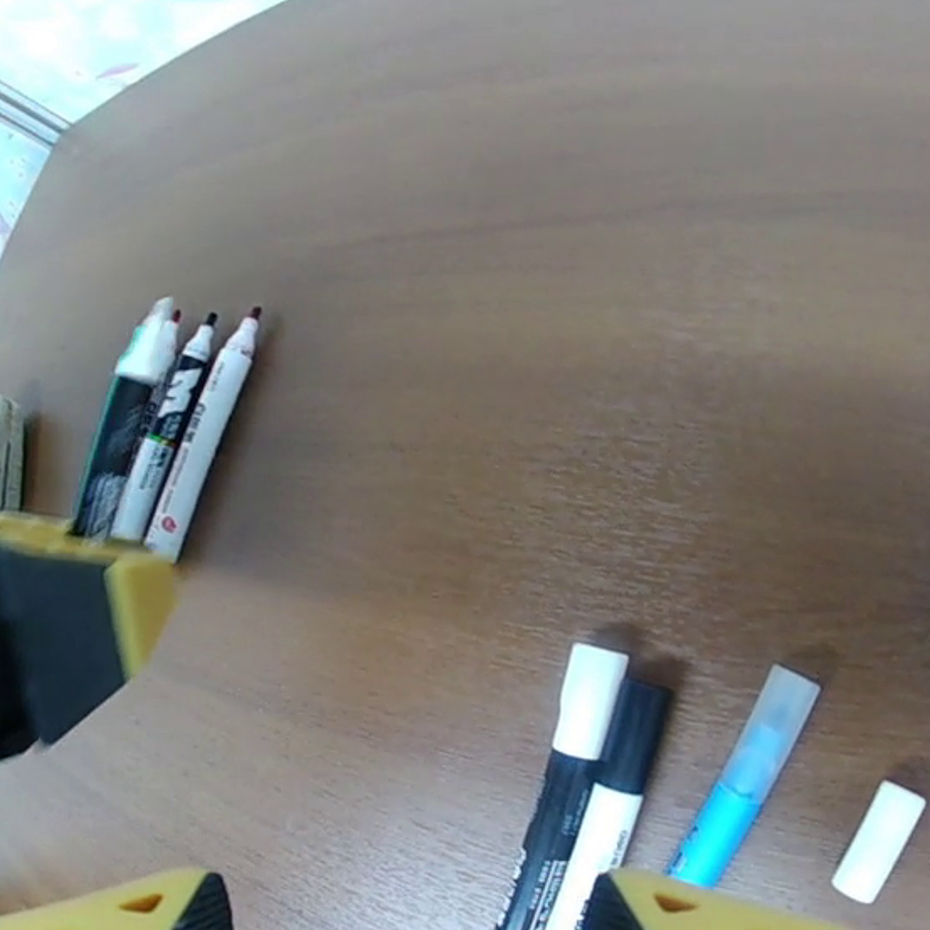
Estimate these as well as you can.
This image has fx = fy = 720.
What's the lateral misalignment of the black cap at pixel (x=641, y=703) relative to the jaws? Right: 5.8 centimetres
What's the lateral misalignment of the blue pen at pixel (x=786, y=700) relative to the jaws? Right: 9.4 centimetres
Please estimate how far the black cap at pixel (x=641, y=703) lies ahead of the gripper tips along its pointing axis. ~8.7 centimetres
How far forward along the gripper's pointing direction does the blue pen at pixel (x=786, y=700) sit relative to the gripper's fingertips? ~7.2 centimetres
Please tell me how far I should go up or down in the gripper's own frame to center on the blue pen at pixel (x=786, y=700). Down: 3.0 centimetres
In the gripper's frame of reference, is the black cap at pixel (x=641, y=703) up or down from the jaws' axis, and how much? Down: 4.1 centimetres
